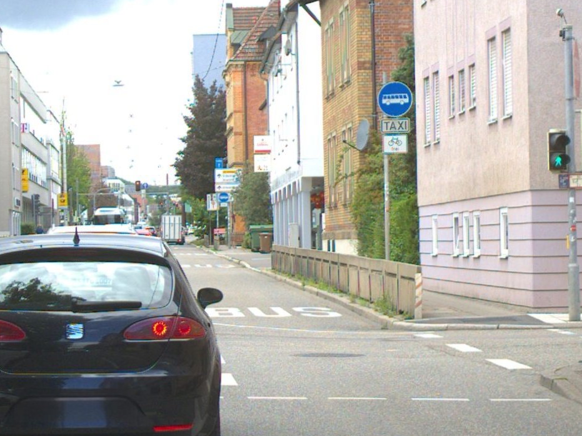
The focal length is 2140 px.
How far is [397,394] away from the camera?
63.2 ft

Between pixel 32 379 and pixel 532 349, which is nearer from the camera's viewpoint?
pixel 32 379

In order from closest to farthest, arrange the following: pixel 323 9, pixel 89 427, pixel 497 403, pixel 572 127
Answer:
pixel 89 427
pixel 497 403
pixel 572 127
pixel 323 9

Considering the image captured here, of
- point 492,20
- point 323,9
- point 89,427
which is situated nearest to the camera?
point 89,427

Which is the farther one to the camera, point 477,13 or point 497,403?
point 477,13

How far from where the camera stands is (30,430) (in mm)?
11764

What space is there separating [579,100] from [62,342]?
2097 centimetres

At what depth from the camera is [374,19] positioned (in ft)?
186

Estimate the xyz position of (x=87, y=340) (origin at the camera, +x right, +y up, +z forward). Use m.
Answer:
(-1.13, -0.68, 11.88)

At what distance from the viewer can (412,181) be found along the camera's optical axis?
5164 cm

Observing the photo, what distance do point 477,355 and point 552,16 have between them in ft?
29.4

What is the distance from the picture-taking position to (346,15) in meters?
65.6

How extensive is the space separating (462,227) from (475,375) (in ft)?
65.8

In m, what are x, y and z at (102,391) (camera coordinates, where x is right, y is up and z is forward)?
(-1.04, -0.95, 11.75)

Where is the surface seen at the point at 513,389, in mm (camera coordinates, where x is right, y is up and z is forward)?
(2049, -1575, 19873)

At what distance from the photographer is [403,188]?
51.3m

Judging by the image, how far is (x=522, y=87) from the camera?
112 feet

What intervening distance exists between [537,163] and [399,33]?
2437cm

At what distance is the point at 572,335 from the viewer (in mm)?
27666

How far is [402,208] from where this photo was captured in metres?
50.9

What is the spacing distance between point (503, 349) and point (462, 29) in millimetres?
16074

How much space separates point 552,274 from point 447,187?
460 inches

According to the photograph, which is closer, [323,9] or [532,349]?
[532,349]
